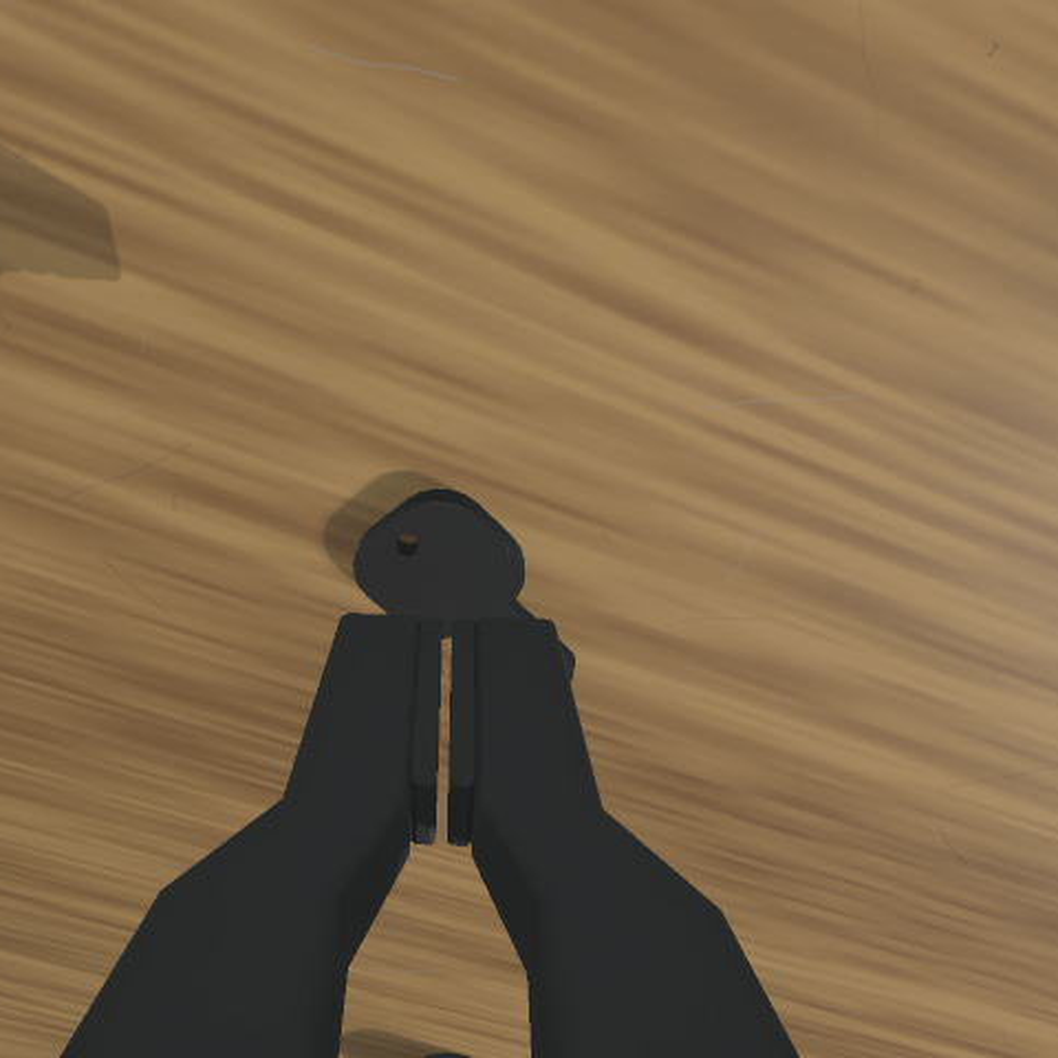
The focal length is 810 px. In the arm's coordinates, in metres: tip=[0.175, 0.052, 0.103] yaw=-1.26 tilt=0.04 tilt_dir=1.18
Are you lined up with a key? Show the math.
Key: pixel (444, 563)
Going straight down, the gripper lands at: (458, 475)
Gap right in the picture ≈ -0.002 m
Gap up in the picture ≈ -0.014 m
Picture right, in the arm's axes = (cos(yaw), sin(yaw)) = (cos(-1.26), sin(-1.26)) = (0.306, -0.952)
Picture up, in the arm's axes = (-sin(yaw), cos(yaw)) = (0.952, 0.306)
Move = gap right × picture right + gap up × picture up = -0.002 × (0.306, -0.952) + (-0.014) × (0.952, 0.306) = (-0.014, -0.002) m
Target = tip + move = (0.175, 0.052) + (-0.014, -0.002) = (0.161, 0.050) m
Length of the move = √((-0.014)² + (-0.002)²) = 0.014 m
Lined up (within 0.02 m)? 0.014 < 0.02, so yes
